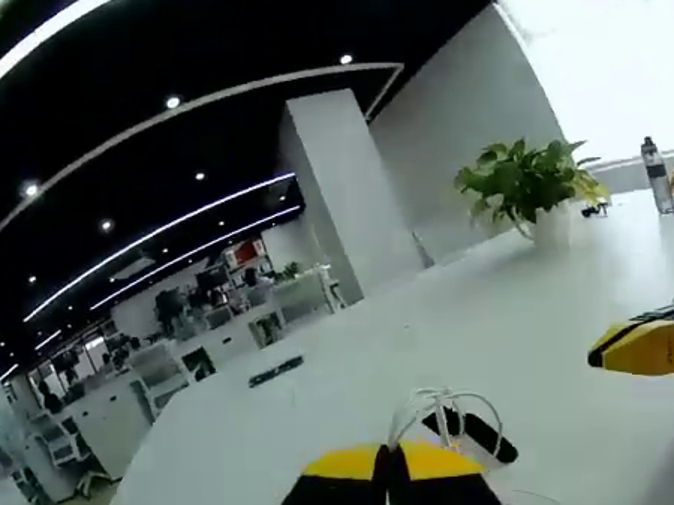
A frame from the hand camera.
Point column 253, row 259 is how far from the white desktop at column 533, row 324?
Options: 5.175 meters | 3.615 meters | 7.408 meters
5.175 meters
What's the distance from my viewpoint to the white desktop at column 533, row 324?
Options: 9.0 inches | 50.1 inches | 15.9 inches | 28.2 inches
15.9 inches
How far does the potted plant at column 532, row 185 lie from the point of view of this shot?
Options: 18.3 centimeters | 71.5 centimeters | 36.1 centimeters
71.5 centimeters
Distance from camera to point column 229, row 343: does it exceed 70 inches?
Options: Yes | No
Yes
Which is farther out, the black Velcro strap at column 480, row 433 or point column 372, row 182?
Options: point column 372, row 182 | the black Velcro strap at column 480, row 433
point column 372, row 182
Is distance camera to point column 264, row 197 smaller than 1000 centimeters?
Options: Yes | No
Yes
